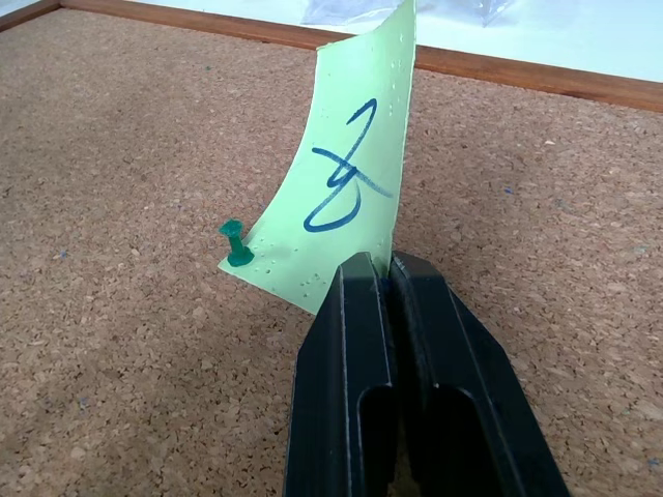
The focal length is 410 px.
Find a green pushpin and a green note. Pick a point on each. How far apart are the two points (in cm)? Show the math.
Green pushpin: at (237, 243), depth ≈ 11.3 cm
Green note: at (348, 171), depth ≈ 12.6 cm
Offset in the image plane ≈ 3.9 cm
Depth offset = 12.6 − 11.3 = 1.3 cm
Straight-line distance = √(offset in the image plane² + depth offset²) = √(3.9² + 1.3²) = 4.1 cm
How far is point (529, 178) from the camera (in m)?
0.132
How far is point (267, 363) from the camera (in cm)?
9.7
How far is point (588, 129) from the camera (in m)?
0.146
